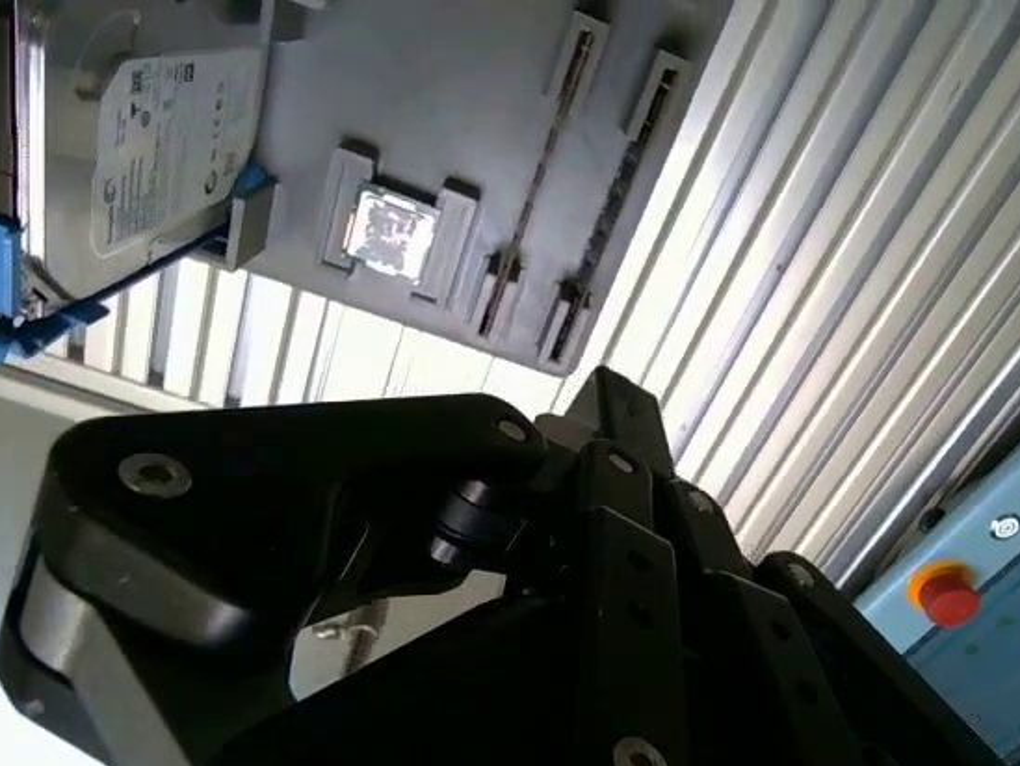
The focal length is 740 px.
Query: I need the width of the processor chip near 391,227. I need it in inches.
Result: Maybe 1.4 in.
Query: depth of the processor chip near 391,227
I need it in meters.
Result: 0.329 m from the camera.
